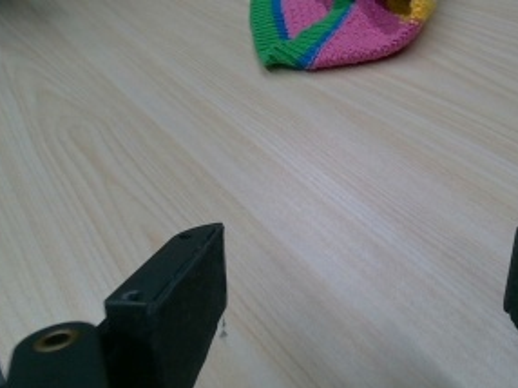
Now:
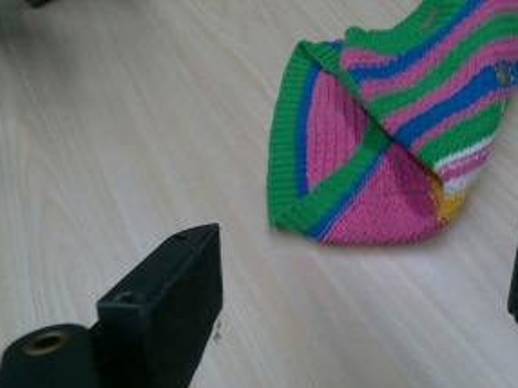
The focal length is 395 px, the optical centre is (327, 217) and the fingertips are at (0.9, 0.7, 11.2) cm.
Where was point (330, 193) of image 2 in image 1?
[312, 35]
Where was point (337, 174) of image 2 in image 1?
[316, 26]
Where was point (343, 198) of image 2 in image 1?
[324, 35]
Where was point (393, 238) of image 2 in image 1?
[377, 48]
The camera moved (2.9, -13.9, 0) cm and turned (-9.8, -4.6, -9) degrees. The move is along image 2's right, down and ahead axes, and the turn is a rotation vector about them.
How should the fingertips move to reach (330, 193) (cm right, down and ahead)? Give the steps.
Match in image 1: (312, 35)
Lens distortion: small
Without the rotation = (312, 35) rotated by (9.8, 4.6, 9) degrees = (381, -53)
Disparity in y = -53 − 193 = -246 px
Pixels from centre = -53 − 217 = -270 px
Depth = (focal length × move down − pixels from centre × move ahead) ÷ disparity = (395 × (-13.9) − (-270) × 0) ÷ (-246) = (-5490.5 − 0) ÷ (-246) = -5490.5 ÷ (-246) = 22.3 cm
Right of the camera = (x − centre x) × depth ÷ focal length = (330 − 327) × 22.3 ÷ 395 = 0.2 cm
Down from the camera = (y − centre y) × depth ÷ focal length = (193 − 217) × 22.3 ÷ 395 = -1.4 cm
From the fingertips = (right, down, depth) − fingertips = (0.2, -1.4, 22.3) − (0.9, 0.7, 11.2) = (-0.7, -2.1, 11.1) cm
Would the fingertips close on that exact spot? no
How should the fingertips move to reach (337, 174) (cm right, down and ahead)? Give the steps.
Match in image 1: (316, 26)
Lens distortion: small
Without the rotation = (316, 26) rotated by (9.8, 4.6, 9) degrees = (387, -63)
Disparity in y = -63 − 174 = -237 px
Pixels from centre = -63 − 217 = -280 px
Depth = (focal length × move down − pixels from centre × move ahead) ÷ disparity = (395 × (-13.9) − (-280) × 0) ÷ (-237) = (-5490.5 − 0) ÷ (-237) = -5490.5 ÷ (-237) = 23.2 cm
Right of the camera = (x − centre x) × depth ÷ focal length = (337 − 327) × 23.2 ÷ 395 = 0.6 cm
Down from the camera = (y − centre y) × depth ÷ focal length = (174 − 217) × 23.2 ÷ 395 = -2.5 cm
From the fingertips = (right, down, depth) − fingertips = (0.6, -2.5, 23.2) − (0.9, 0.7, 11.2) = (-0.3, -3.2, 12.0) cm
Would the fingertips close on that exact spot? no
